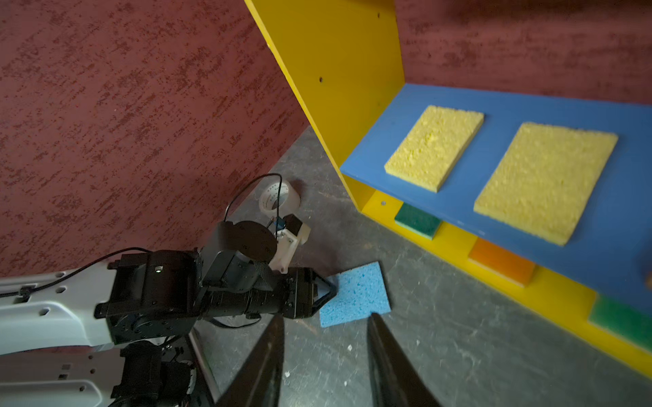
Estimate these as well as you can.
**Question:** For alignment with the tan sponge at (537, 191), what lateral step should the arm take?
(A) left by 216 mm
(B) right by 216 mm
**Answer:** B

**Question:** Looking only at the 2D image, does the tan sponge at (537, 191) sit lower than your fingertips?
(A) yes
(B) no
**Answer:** B

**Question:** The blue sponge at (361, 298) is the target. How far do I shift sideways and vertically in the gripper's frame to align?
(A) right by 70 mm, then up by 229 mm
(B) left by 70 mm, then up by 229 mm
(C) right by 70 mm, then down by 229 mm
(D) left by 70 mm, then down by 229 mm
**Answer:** C

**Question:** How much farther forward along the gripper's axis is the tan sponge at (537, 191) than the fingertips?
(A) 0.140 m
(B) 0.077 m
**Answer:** A

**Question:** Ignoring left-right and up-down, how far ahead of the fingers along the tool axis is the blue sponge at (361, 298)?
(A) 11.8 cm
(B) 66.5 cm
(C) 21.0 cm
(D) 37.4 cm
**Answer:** C

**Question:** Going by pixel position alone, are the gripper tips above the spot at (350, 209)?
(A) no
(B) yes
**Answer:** A

